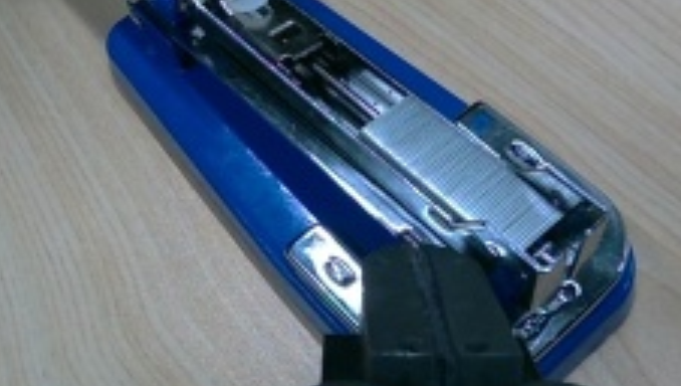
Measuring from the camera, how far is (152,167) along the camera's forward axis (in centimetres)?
15.8

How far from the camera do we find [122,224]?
0.150m

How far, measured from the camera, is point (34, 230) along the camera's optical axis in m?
0.151

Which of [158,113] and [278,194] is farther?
[158,113]

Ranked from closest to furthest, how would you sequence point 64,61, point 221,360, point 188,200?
1. point 221,360
2. point 188,200
3. point 64,61

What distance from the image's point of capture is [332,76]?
12.9cm

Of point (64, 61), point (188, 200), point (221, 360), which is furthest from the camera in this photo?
point (64, 61)

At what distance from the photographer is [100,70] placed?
17.8cm

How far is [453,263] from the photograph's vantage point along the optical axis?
9.3 centimetres

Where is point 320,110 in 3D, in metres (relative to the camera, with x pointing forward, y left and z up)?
(0.125, 0.004, 0.015)

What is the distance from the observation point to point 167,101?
0.156 m

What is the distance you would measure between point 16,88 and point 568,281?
0.483 ft

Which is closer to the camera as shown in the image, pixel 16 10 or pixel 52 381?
pixel 52 381

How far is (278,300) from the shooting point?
5.33 inches

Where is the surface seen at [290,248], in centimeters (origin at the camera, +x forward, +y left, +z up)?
(12.8, 1.0, -1.1)

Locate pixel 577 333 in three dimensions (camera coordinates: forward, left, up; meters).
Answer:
(0.116, -0.043, -0.025)

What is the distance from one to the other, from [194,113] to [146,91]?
15 mm

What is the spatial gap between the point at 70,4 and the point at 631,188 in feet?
0.521

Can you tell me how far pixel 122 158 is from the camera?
0.161m

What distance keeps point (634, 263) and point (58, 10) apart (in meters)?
0.166

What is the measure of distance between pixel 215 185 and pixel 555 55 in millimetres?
90

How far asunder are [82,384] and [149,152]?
5.8 centimetres

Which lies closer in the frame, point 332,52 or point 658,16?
point 332,52
